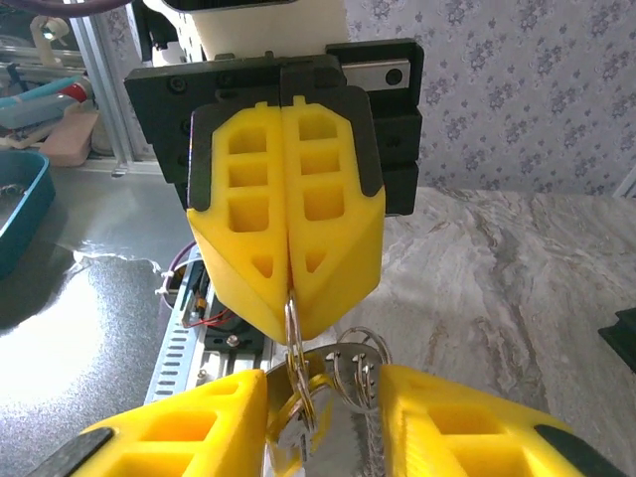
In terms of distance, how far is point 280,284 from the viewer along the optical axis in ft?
0.291

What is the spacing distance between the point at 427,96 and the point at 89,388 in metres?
0.652

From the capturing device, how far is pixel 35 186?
0.548m

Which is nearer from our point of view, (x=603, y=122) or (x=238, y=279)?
(x=238, y=279)

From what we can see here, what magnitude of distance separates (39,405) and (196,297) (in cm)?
19.3

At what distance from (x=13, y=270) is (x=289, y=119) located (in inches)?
22.72

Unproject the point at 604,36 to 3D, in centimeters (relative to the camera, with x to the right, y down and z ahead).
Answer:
(45.6, -32.4, 61.5)

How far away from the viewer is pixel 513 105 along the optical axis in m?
0.689

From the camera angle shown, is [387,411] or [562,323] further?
[562,323]

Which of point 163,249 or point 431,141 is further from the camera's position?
point 431,141

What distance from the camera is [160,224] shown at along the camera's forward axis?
0.602 metres

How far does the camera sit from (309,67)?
0.123 meters

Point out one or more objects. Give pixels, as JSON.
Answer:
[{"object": "keyring", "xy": [292, 343]}]

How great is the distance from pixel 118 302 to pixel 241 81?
452 mm

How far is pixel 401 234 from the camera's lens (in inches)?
24.85

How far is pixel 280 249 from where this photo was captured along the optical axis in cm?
9.2

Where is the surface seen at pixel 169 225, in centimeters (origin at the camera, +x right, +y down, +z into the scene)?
(-23.4, -2.2, 60.4)

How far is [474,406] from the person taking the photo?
70 mm
